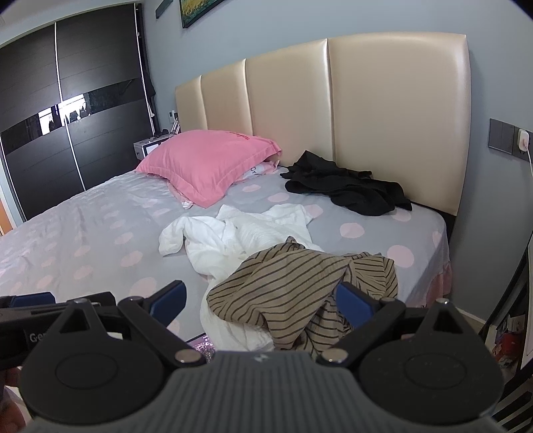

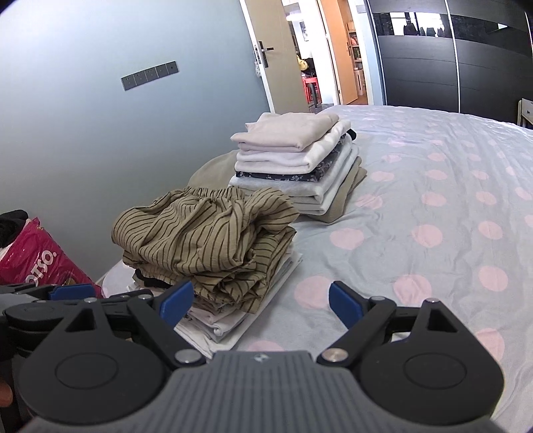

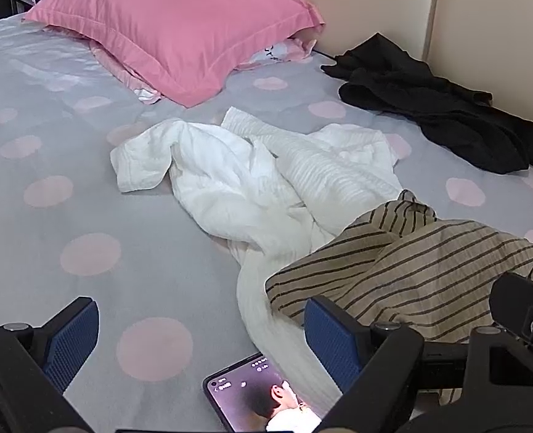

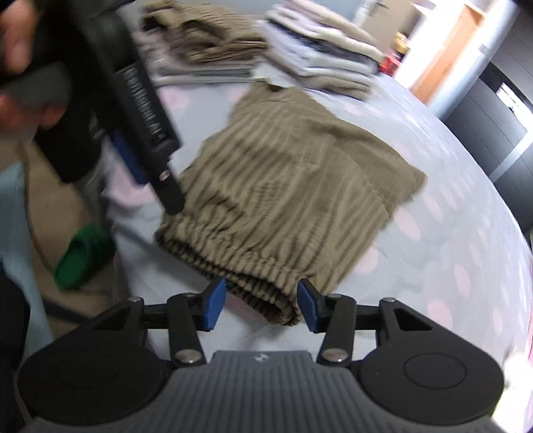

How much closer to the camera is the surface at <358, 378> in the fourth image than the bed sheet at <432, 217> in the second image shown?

0.449 m.

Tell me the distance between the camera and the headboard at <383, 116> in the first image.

0.643 m.

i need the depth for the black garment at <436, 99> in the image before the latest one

0.780 m.

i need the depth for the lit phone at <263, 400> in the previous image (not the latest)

0.367 m.

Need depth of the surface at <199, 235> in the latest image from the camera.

0.206 m.

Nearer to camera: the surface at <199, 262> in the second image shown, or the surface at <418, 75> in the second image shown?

The surface at <199, 262> in the second image shown.

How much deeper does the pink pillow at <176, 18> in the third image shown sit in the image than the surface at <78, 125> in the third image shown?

0.160 m.

